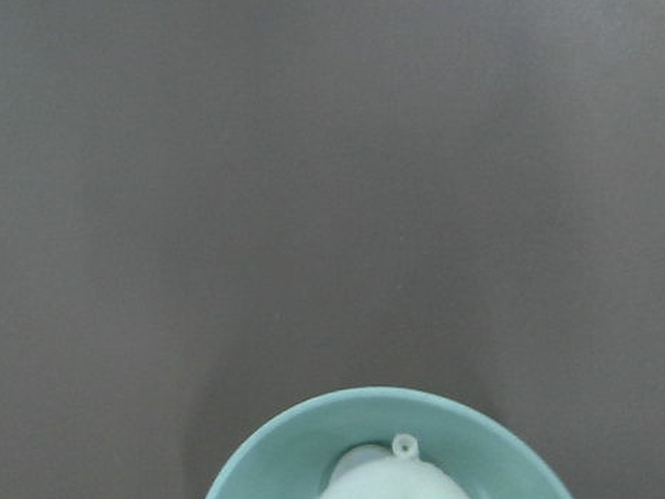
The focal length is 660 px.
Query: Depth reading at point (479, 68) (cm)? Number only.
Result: 27.5
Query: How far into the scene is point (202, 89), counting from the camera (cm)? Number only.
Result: 30.0
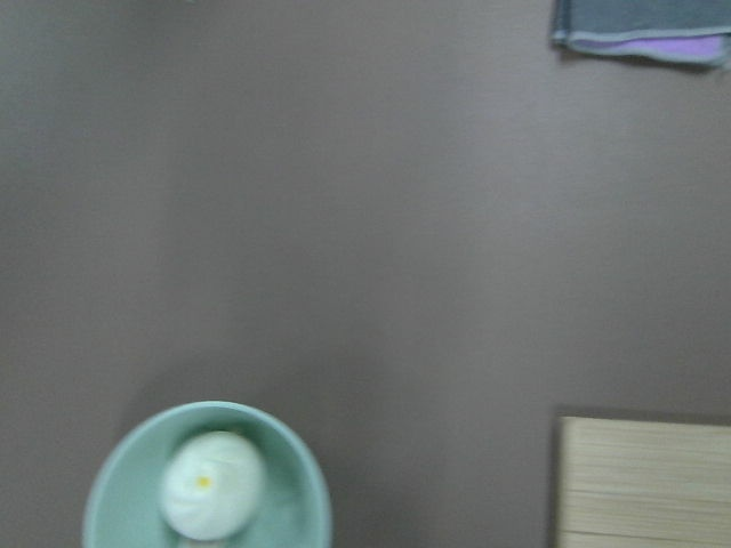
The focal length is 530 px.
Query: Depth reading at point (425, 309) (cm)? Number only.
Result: 35.2
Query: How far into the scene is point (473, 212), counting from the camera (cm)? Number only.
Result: 36.0
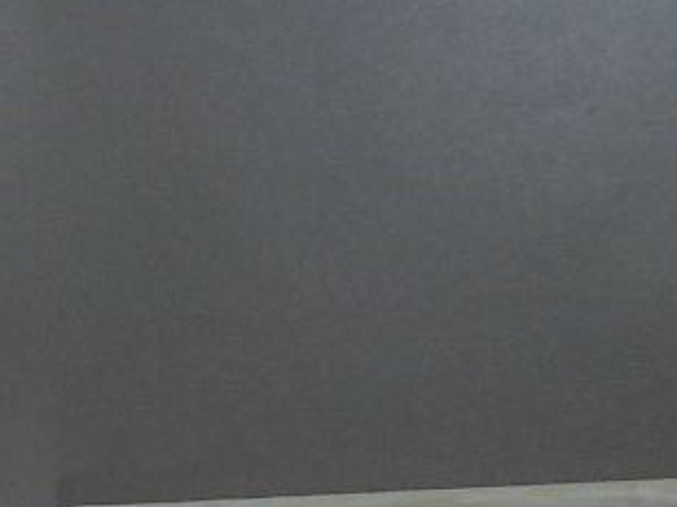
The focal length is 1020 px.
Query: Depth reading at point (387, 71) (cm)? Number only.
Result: 27.8
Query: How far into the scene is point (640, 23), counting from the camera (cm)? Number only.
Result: 27.3
